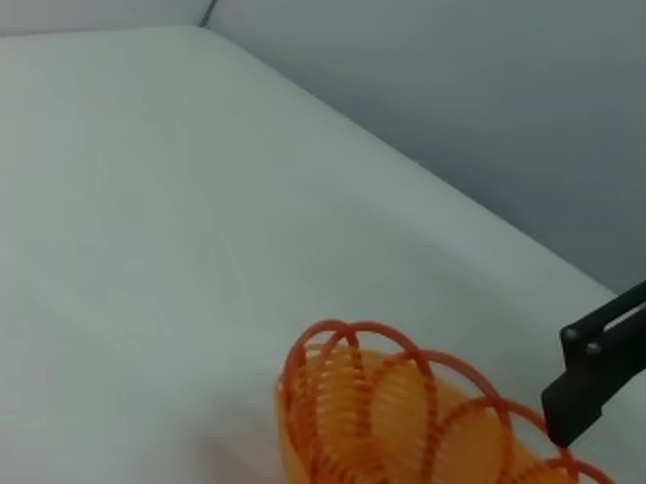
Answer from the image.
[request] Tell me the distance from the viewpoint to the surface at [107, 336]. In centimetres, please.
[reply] The surface at [107, 336] sits about 44.9 cm away.
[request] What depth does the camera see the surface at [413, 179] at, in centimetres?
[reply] Roughly 78.2 cm from the viewpoint.
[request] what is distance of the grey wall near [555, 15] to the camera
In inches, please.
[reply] It's 30.4 in away.
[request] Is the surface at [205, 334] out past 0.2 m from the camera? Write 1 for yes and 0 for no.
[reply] 1
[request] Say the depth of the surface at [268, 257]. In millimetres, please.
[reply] It's about 577 mm away.
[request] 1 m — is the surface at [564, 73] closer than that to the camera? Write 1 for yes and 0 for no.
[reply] 1
